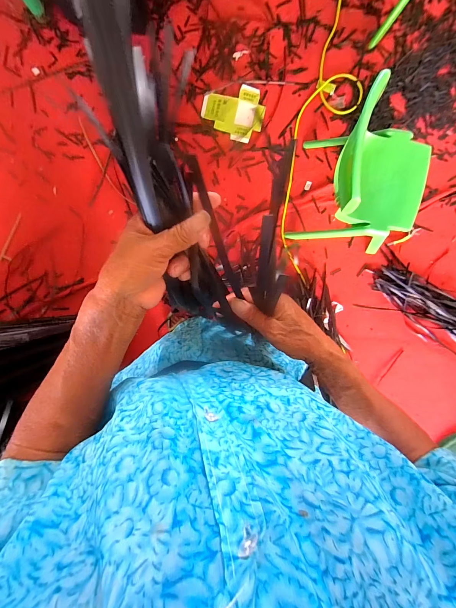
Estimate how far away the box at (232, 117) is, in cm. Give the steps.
Edges: (200, 112), (265, 112)
Physical size: about 25.4 cm
Size in pixels = 265 - 200 = 65 px
Focal length: about 290 px
Depth = focal length * physical size / size in pixels = 290 * 25.4 / 65 = 113.3 cm
